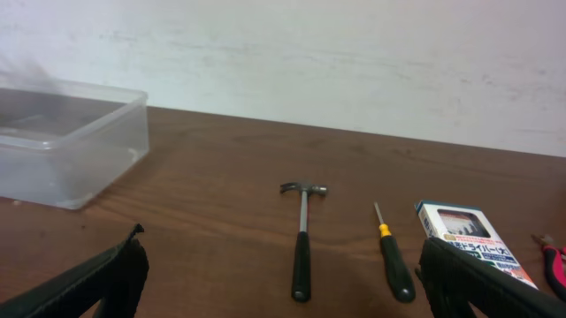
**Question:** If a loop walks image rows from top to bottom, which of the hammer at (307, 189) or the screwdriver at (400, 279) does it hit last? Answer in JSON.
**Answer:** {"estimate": "the screwdriver"}

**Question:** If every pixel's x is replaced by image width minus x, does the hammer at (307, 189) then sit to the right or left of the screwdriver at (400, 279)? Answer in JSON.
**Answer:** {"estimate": "right"}

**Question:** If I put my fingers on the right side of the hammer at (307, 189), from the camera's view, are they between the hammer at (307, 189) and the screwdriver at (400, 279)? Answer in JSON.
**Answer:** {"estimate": "yes"}

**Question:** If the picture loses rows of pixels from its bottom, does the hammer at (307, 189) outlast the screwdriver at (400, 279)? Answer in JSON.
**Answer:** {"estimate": "yes"}

